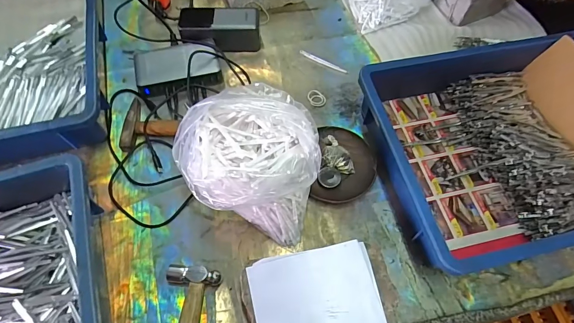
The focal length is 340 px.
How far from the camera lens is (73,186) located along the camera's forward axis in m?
0.380

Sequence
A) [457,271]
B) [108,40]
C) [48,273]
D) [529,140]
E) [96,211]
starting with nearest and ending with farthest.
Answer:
[457,271] → [48,273] → [96,211] → [529,140] → [108,40]

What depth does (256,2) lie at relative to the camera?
61.0 centimetres

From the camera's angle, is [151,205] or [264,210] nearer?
[264,210]

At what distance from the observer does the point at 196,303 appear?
1.259 feet

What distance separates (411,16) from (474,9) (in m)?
0.102

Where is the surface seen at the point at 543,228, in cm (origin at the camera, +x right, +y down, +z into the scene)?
(31.2, 8.2, 41.2)

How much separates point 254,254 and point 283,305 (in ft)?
0.280

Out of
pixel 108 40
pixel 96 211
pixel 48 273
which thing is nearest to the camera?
pixel 48 273

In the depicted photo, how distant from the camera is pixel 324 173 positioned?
1.512 ft

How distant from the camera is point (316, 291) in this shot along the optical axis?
0.363 m

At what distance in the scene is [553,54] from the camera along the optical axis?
50.6 cm

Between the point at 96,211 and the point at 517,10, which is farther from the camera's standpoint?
the point at 517,10

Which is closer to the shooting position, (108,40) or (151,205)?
(151,205)

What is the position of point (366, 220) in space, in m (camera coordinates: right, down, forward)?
(0.104, 0.078, 0.446)

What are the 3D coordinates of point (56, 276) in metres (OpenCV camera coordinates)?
(-0.262, 0.131, 0.384)

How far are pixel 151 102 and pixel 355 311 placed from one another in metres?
0.408

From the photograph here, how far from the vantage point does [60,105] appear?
0.472 m

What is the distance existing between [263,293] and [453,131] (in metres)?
0.356

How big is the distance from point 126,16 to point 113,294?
1.553ft

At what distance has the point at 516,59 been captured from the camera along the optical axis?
51.3 centimetres

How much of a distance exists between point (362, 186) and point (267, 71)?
0.246 meters

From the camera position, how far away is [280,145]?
0.364m
